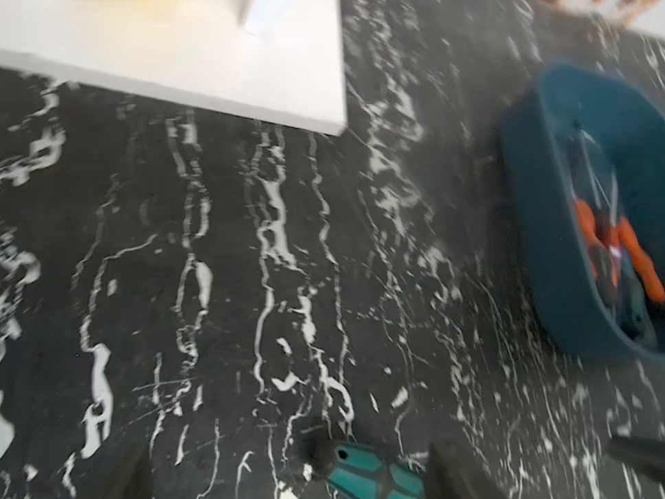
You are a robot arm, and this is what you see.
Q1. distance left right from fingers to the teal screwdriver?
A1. right by 4.7 cm

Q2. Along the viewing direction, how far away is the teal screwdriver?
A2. around 25.6 cm

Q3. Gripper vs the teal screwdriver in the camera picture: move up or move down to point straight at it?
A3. down

